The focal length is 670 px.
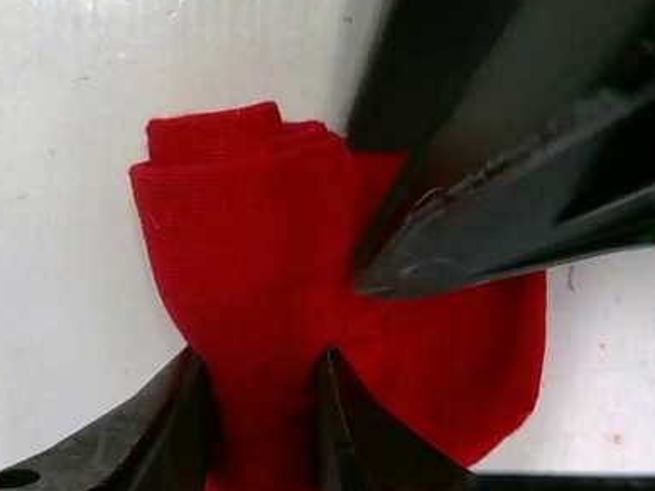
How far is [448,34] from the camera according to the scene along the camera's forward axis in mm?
126

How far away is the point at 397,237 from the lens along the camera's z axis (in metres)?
0.109

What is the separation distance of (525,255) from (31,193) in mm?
109

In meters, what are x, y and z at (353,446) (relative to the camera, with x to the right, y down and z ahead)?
(0.003, 0.027, 0.088)

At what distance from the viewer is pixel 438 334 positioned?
0.521ft

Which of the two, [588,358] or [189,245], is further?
[588,358]

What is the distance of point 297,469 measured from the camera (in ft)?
0.442

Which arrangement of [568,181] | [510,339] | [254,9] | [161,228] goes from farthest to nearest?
[510,339], [254,9], [161,228], [568,181]

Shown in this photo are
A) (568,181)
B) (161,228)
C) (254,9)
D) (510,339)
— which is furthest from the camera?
(510,339)

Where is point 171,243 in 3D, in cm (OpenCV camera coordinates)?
(-2.8, 0.0, 11.6)

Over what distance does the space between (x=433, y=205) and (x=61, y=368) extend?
0.352 ft

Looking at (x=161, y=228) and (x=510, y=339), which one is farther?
(x=510, y=339)

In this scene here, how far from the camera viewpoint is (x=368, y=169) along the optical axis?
0.146 m

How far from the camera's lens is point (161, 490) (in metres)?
0.084

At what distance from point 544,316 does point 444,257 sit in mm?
64

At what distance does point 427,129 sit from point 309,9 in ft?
0.207

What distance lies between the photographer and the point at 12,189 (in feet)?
0.487

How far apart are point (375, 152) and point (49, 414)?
10.4cm

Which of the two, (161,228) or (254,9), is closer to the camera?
(161,228)

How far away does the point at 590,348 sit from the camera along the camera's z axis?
0.562 ft

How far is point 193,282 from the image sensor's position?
11.7 centimetres

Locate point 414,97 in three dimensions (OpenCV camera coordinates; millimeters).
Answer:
(17, -30, 137)

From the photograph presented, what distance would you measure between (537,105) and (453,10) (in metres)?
0.053
